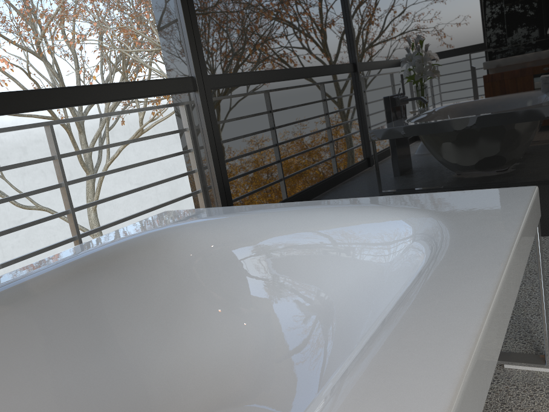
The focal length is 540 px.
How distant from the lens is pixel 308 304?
160 cm

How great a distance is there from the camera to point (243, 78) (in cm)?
315

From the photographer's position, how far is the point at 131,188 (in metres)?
4.57

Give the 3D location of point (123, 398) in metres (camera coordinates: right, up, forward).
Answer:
(-0.41, -0.52, 1.45)

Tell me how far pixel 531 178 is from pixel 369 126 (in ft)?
2.69

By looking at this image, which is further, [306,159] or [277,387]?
[306,159]

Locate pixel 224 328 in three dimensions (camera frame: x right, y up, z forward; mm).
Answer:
(-157, -381, 1669)

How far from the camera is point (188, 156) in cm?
710

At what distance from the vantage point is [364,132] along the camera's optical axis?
287 cm

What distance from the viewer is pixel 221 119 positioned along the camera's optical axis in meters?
3.30

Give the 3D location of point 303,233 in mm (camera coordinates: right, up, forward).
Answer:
(86, -82, 1617)

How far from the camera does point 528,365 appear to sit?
1.49 metres

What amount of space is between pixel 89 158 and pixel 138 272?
16650 millimetres

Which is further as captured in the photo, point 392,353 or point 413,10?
point 413,10

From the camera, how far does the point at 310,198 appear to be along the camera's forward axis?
3.13 m

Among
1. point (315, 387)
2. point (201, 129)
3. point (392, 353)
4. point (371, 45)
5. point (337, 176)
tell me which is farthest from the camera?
point (201, 129)

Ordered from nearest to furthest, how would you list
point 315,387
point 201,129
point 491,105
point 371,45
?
point 315,387 < point 491,105 < point 371,45 < point 201,129

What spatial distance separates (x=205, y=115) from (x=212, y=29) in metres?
0.51

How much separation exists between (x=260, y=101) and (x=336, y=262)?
178 cm

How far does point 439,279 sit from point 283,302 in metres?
0.79

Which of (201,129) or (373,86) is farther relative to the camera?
(201,129)

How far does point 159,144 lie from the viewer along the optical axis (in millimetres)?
4793

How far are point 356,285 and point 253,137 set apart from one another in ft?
6.15
